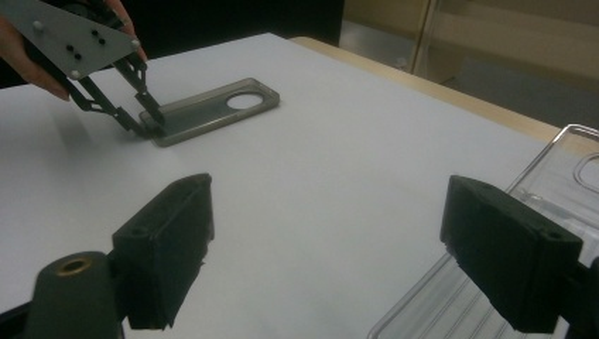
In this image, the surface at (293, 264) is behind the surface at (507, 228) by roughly 15.6 cm.
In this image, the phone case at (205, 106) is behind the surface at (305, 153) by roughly 6.8 cm.
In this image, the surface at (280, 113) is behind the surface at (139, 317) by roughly 33.1 cm.
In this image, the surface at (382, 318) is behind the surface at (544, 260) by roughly 13.4 cm.
